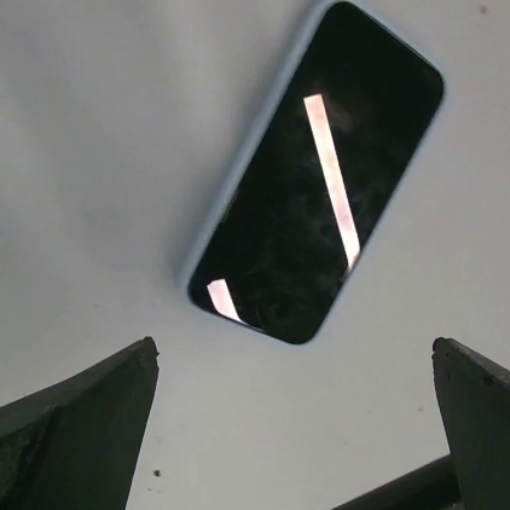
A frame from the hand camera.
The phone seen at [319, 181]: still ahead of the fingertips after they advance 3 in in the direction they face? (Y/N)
Y
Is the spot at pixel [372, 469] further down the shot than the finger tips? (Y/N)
Y
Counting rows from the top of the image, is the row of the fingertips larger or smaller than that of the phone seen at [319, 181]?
larger
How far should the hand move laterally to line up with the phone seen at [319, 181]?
0.5 in to the right
